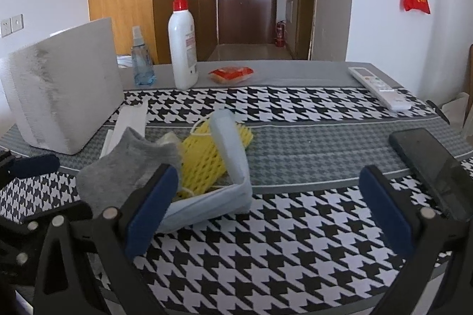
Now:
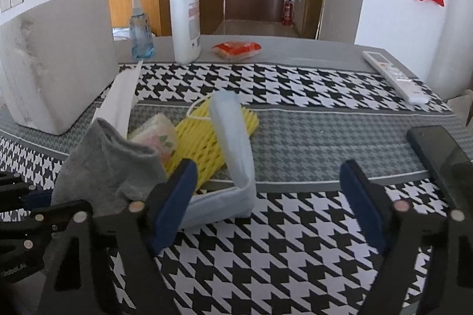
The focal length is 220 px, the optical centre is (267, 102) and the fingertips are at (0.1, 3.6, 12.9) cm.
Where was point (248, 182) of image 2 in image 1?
[244, 179]
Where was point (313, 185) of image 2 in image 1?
[302, 186]
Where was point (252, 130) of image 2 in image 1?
[247, 143]
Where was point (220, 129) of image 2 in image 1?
[219, 142]
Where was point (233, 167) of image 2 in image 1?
[231, 170]
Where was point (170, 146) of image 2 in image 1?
[180, 158]
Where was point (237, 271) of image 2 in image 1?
[239, 259]
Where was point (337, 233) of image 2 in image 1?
[324, 224]
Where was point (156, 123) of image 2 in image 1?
[168, 139]
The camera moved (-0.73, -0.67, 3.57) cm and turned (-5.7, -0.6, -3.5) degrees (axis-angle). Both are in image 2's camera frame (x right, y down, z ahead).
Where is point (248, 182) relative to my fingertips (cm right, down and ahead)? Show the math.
Same point in image 1: (244, 179)
Lens distortion: small
Corrected for the turn = (244, 179) rotated by (5.7, 0.6, 3.5) degrees = (243, 154)
Parallax in y = 154 - 182 = -28 px
Pixels from centre = 154 - 102 = 52 px
Depth = (focal length * move down - pixels from centre * move ahead) / parallax = (220 * (-0.67) - 52 * 3.57) / (-28) = (-147.4 - 185.64) / (-28) = -333.04 / (-28) = 11.9 cm
Right of the camera: about -1.1 cm
Down from the camera: about 4.5 cm
Offset = (right, down, depth) - fingertips = (-1.1, 4.5, 11.9) - (0.1, 3.6, 12.9) = (-1.2, 0.9, -1.0) cm
Would the fingertips close on that exact spot? yes
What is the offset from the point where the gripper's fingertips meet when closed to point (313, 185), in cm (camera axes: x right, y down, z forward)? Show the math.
Same point in image 1: (302, 186)
Lens distortion: small
Corrected for the turn = (302, 186) rotated by (5.7, 0.6, 3.5) degrees = (299, 164)
Parallax in y = 164 - 185 = -21 px
Pixels from centre = 164 - 102 = 62 px
Depth = (focal length * move down - pixels from centre * move ahead) / parallax = (220 * (-0.67) - 62 * 3.57) / (-21) = (-147.4 - 221.34) / (-21) = -368.74 / (-21) = 17.6 cm
Right of the camera: about 3.9 cm
Down from the camera: about 7.1 cm
Offset = (right, down, depth) - fingertips = (3.9, 7.1, 17.6) - (0.1, 3.6, 12.9) = (3.8, 3.5, 4.7) cm
Would the fingertips close on that exact spot? no
